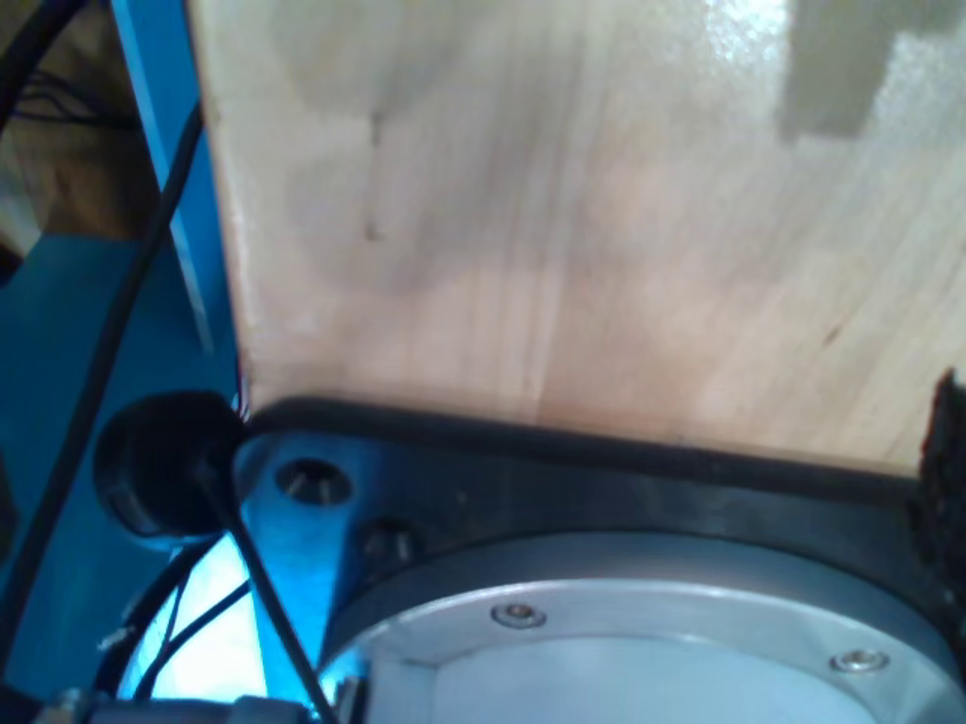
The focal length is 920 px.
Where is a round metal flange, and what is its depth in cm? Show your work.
Pixel: (776, 610)
Edge pixels: (385, 582), (948, 650)
Size in pixels = √((948 - 385)² + (650 - 582)²) = 567 px
True size ≈ 8.5 cm
Distance from the camera = focal length × true size / size in pixels = 920 × 8.5 / 567 = 13.8 cm
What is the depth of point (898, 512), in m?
0.123
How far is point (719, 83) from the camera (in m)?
0.089
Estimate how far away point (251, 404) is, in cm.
12.9
